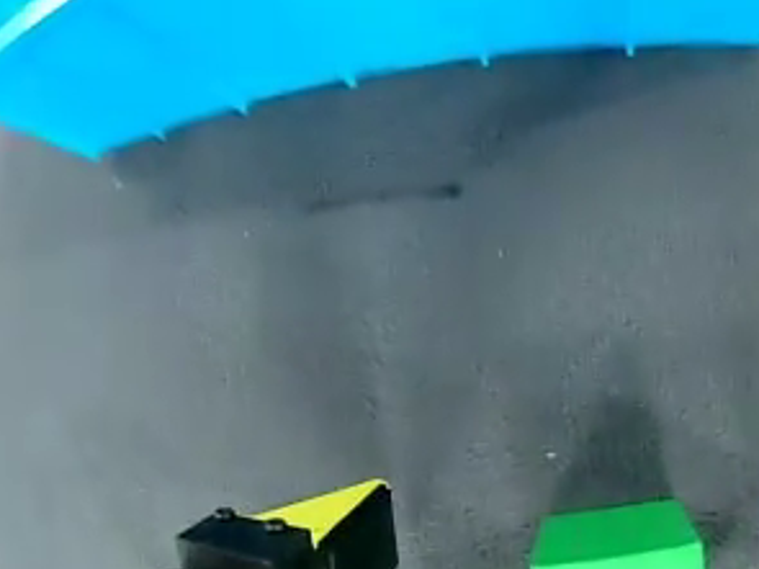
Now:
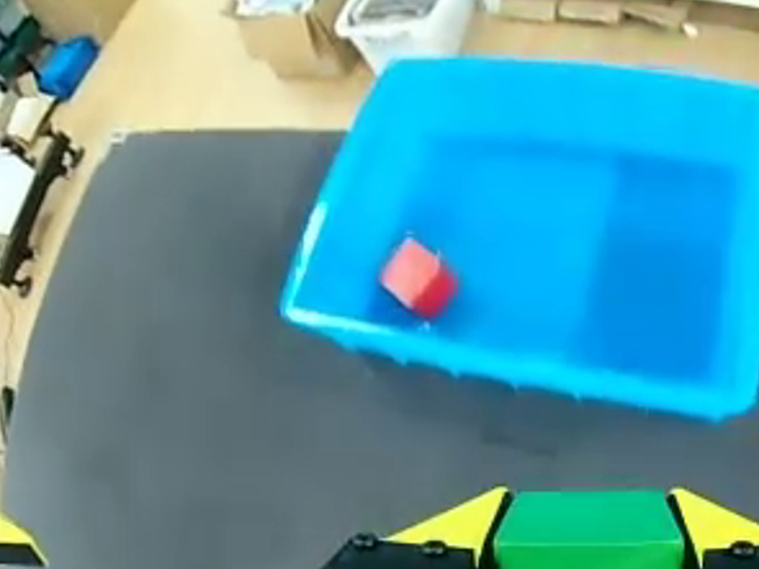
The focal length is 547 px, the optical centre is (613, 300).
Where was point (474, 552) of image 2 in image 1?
on the gripper
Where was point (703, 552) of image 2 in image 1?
on the gripper
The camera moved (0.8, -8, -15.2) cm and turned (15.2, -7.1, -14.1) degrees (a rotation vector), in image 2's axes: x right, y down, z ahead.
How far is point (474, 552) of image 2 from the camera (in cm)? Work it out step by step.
Same point in image 1: it moves with the camera, so can't triangulate
Depth by eye: about 8.5 cm
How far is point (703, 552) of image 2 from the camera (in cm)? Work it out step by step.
Same point in image 1: it moves with the camera, so can't triangulate
Depth by eye: about 8.7 cm
